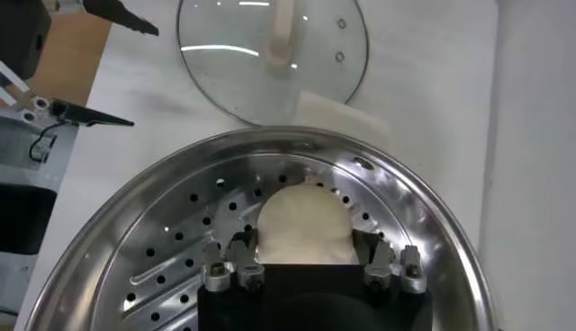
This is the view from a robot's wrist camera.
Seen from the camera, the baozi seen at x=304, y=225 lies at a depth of 21.4 cm.
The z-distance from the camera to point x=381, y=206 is 25.3 cm.
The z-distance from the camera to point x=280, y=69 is 42.4 cm.
